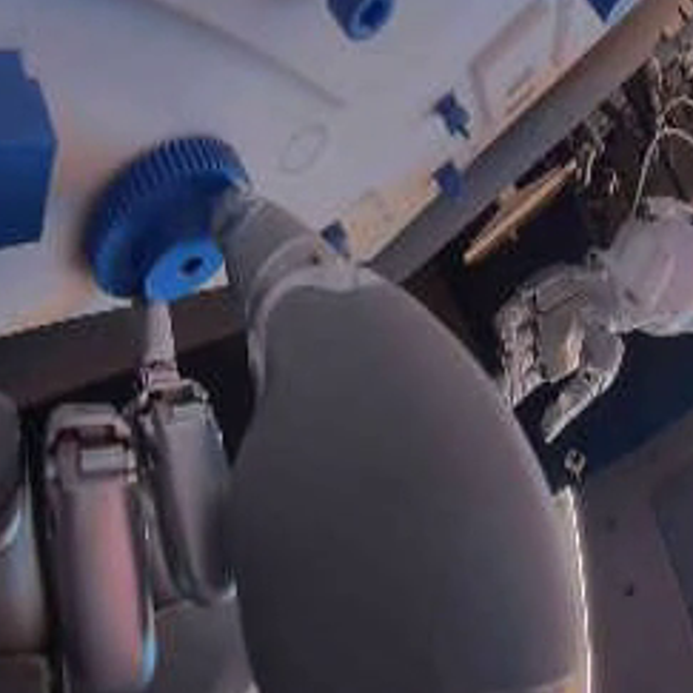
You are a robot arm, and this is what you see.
depth order pixel [118, 286] vs the blue block at [12, 144] - farther	Pixel [118, 286].
spatial distance the blue block at [12, 144] to pixel [132, 101]	1.7 inches.
pixel [132, 101]/pixel [406, 129] closer to camera	Pixel [132, 101].
pixel [332, 175] distance from viewpoint	7.5 inches.
farther object (pixel [372, 132] | pixel [35, 198])	Pixel [372, 132].
pixel [469, 81] z distance from camera	7.8 inches.
